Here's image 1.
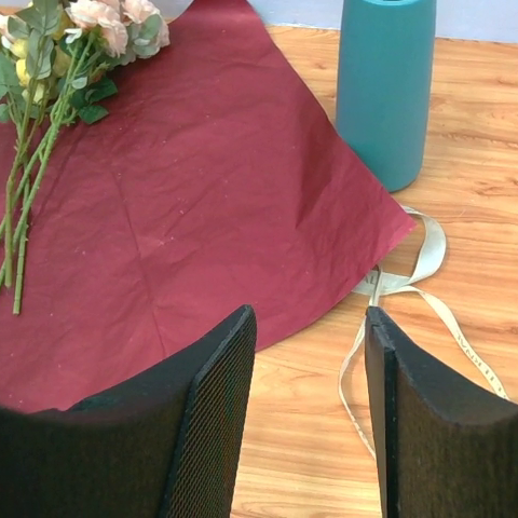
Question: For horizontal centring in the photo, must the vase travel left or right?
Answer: left

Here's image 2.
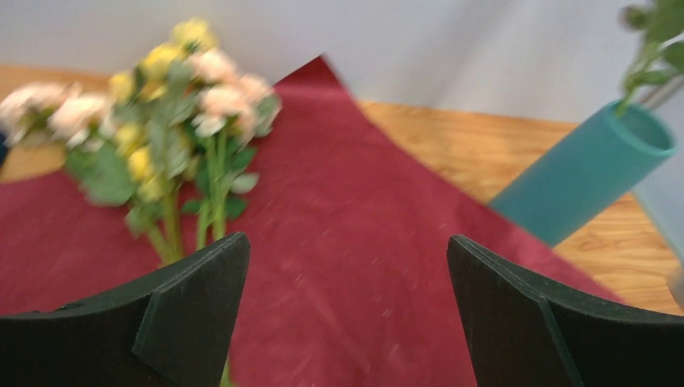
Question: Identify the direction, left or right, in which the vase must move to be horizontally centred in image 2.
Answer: left

